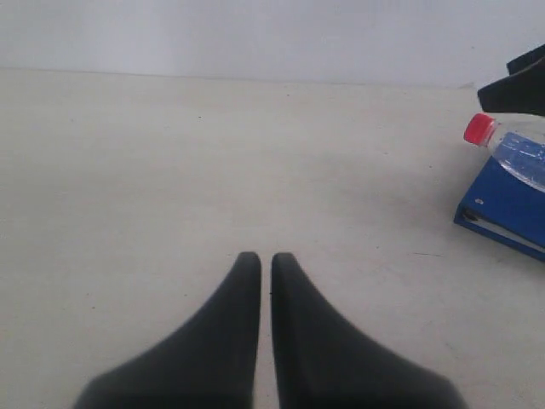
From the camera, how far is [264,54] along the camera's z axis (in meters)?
0.63

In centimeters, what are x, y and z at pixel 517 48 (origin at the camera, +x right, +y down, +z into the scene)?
(37.0, -20.5, 63.5)

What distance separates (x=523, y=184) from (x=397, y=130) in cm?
17.3

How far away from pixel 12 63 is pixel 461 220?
0.66 meters

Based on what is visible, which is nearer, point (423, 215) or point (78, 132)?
point (423, 215)

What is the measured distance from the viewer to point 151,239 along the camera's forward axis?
1.205 ft

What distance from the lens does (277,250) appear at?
0.36 meters

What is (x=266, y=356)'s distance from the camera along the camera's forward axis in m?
0.29

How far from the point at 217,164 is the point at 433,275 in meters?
0.25

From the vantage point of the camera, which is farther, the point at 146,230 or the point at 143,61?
the point at 143,61

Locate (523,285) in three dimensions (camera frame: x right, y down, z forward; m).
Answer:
(0.208, 0.082, 0.349)

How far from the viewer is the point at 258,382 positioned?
10.98 inches

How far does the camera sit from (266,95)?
618 millimetres

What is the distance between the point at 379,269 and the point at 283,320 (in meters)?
0.28

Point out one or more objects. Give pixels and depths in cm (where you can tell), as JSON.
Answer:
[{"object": "binder", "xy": [504, 205], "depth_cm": 39.1}, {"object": "bottle", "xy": [511, 152]}]

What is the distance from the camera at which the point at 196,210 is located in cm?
40.0

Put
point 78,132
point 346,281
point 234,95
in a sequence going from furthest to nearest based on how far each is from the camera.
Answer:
point 234,95 → point 78,132 → point 346,281

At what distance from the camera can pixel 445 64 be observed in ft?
2.13
